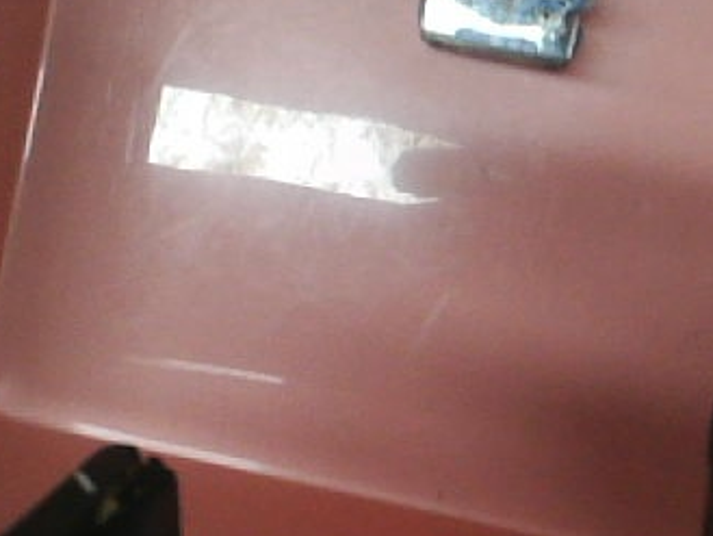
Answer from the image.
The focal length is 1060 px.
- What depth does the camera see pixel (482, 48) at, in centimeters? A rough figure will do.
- Roughly 23 cm.
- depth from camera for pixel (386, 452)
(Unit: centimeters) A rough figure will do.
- Pixel (386, 452) sits about 26 cm away.
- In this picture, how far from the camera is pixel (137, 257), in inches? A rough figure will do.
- I'd estimate 10 in.
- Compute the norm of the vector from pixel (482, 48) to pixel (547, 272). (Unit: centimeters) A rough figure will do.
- It's about 6 cm.
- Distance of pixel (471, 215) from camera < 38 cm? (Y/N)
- Y.
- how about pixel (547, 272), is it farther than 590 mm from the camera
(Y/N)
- N.
